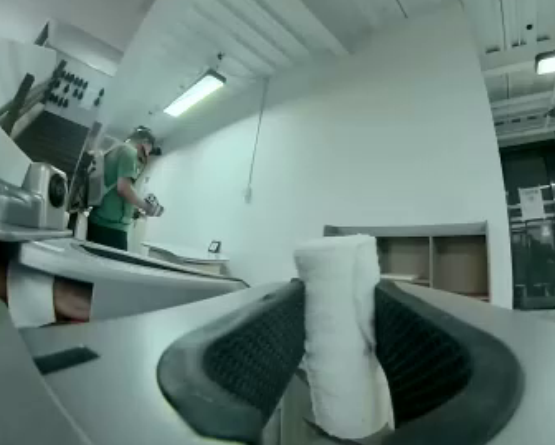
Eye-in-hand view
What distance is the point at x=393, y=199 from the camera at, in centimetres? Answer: 126.8
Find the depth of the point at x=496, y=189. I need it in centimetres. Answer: 87.7
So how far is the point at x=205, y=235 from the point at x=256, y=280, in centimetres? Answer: 91.4
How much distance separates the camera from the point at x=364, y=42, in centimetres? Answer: 151.0
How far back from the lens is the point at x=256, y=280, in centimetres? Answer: 201.2
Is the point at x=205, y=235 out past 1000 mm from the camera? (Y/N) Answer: Y
